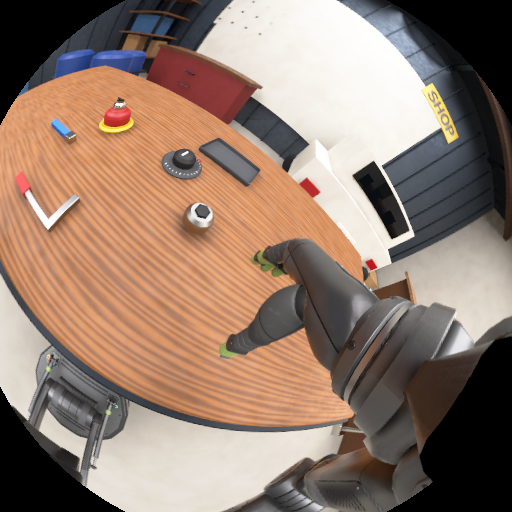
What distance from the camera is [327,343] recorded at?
0.066 m

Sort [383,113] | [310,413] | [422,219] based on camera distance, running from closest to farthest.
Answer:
1. [310,413]
2. [383,113]
3. [422,219]

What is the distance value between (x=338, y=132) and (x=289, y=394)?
10.787 ft

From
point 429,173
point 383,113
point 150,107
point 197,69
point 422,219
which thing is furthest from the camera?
point 422,219

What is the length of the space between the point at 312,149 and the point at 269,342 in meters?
2.280

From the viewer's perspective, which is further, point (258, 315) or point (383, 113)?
point (383, 113)

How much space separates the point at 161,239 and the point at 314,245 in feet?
1.024

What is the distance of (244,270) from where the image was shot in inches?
16.59

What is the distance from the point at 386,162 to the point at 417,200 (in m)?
1.154

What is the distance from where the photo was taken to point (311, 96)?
1.822 metres

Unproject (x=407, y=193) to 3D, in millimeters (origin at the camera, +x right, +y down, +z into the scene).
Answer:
(3082, -1271, 2402)

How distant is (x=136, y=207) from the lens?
30.6 cm

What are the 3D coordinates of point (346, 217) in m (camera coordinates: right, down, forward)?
(1.070, -0.455, 1.822)

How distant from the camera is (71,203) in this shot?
0.194 metres

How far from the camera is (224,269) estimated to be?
38.9cm

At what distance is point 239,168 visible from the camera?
1.879 ft

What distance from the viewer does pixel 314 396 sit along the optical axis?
38.6 centimetres

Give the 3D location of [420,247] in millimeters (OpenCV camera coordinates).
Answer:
(4294, -222, 3066)

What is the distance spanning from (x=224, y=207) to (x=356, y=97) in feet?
10.099

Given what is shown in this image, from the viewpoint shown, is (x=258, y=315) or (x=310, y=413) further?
(x=310, y=413)

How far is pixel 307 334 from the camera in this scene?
0.083m

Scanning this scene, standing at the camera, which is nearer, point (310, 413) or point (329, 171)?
point (310, 413)

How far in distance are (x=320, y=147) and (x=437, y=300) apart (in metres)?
3.915
